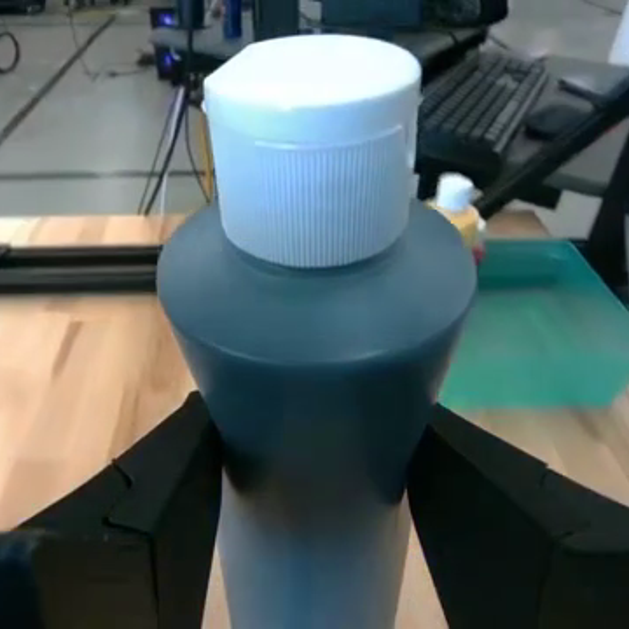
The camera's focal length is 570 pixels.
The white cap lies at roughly 6 cm from the camera.
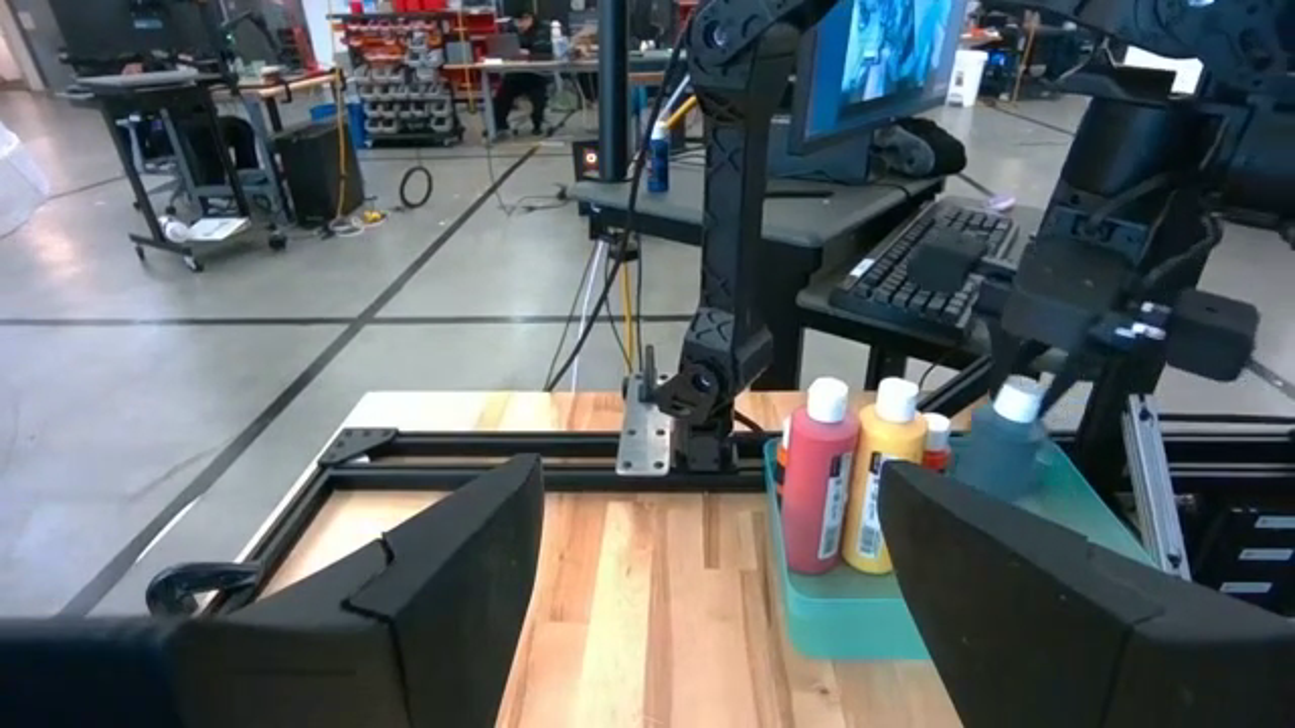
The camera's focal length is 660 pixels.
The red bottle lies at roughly 48 cm from the camera.
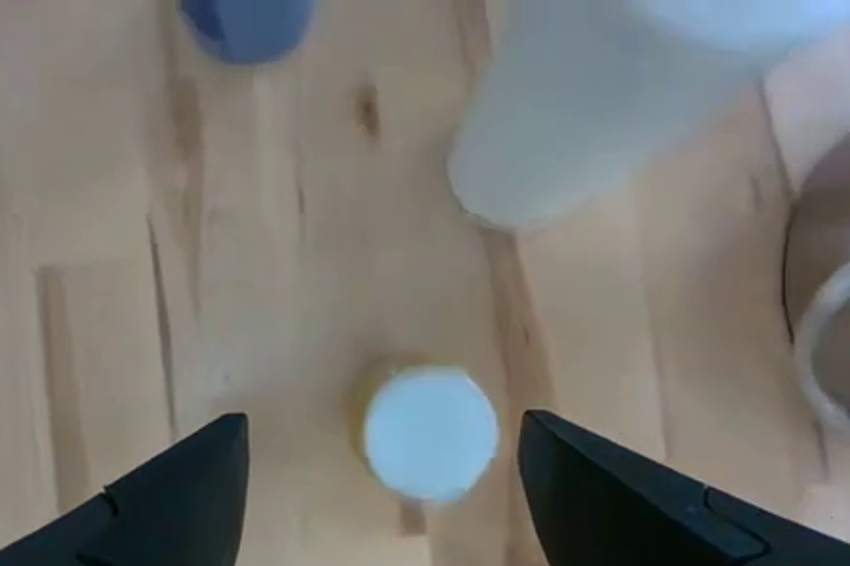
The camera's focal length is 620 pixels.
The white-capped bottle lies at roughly 12 cm from the camera.
